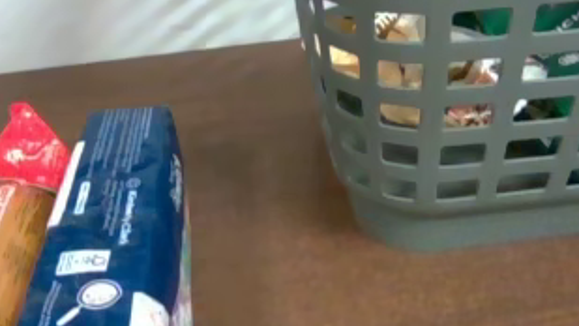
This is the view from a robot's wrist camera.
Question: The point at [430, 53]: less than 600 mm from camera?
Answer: Yes

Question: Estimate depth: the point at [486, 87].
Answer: 272 mm

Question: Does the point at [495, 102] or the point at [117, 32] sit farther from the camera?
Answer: The point at [117, 32]

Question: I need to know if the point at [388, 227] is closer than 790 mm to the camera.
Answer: Yes

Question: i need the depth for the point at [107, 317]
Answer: 230 mm

